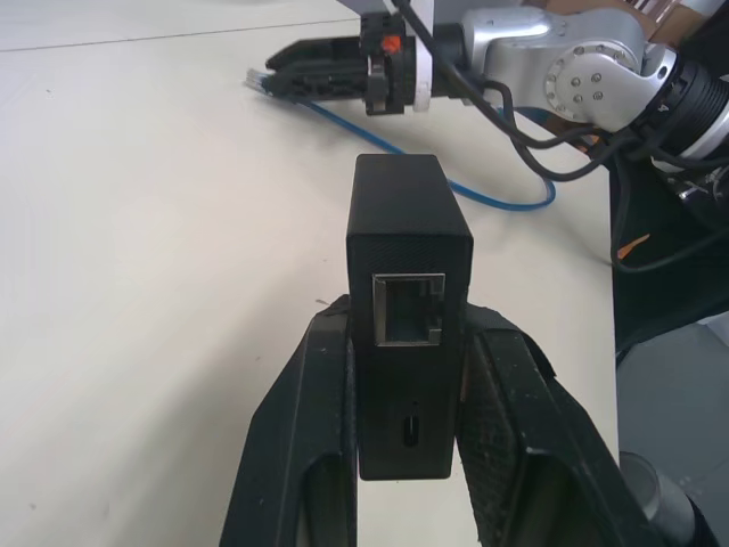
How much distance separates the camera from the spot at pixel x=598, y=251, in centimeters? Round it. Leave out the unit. 39
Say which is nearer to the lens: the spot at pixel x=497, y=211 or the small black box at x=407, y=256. small black box at x=407, y=256
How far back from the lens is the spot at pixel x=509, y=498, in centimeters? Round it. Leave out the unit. 6
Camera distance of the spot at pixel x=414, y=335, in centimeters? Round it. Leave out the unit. 8
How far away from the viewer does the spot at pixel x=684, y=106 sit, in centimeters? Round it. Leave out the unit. 28
